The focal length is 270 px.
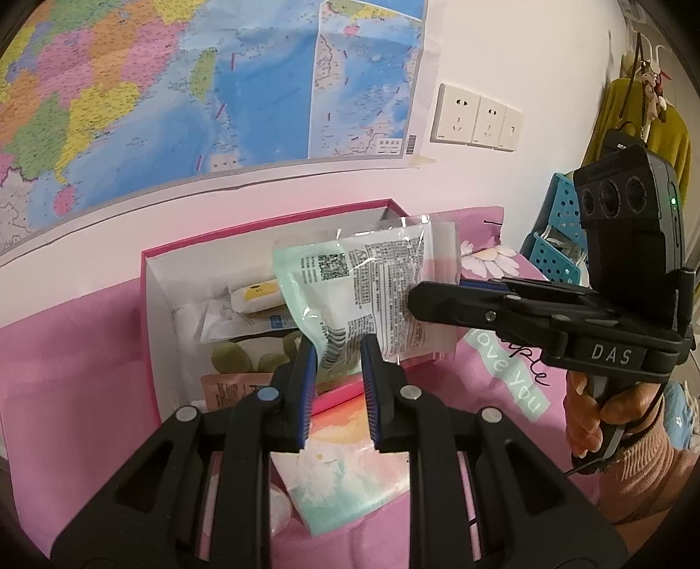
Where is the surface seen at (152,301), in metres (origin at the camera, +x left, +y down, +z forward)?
(0.165, 0.023, 0.193)

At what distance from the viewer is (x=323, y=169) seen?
0.941ft

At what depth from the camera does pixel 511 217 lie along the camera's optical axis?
578mm

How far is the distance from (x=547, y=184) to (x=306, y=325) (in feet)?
2.714

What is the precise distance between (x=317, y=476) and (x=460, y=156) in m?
0.443

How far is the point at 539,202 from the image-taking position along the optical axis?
0.622m

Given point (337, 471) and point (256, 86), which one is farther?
point (256, 86)

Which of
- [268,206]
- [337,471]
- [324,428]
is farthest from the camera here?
[268,206]

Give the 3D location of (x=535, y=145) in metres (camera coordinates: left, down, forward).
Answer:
(-0.441, -0.293, 0.435)

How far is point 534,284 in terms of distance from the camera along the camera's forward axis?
137 millimetres

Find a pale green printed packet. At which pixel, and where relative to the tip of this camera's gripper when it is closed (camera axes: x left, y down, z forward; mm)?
(367,297), offset (-12, -25, -13)

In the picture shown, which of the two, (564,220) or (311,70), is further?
(564,220)

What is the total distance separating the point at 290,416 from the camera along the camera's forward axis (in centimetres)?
7.0

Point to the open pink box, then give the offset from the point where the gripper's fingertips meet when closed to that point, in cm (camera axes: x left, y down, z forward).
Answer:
(151, 306), offset (16.0, -0.8, 5.6)

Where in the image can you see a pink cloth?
(64, 372)

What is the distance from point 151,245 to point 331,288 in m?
0.244

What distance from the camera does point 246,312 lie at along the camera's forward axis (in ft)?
0.798

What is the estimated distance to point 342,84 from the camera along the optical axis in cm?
22.5

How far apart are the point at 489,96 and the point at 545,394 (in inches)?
17.10

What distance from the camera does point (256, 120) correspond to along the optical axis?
21.5cm
